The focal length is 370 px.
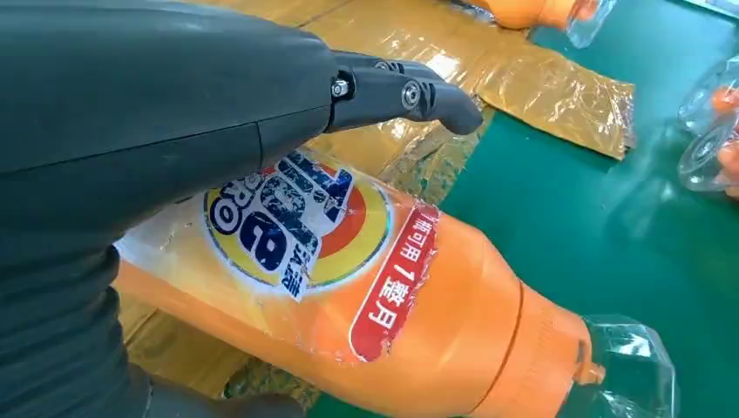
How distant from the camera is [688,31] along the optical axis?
38.5 centimetres

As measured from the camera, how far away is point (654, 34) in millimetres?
374

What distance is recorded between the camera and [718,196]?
0.787 feet
